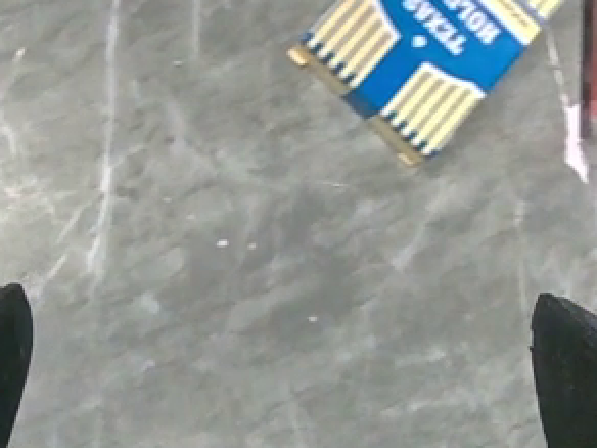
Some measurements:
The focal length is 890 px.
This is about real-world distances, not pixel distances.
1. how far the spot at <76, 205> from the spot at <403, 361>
Approximately 5.4 in.
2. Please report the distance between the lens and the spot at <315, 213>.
That's 13.2 in.
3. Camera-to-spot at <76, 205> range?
Roughly 12.6 in from the viewpoint.
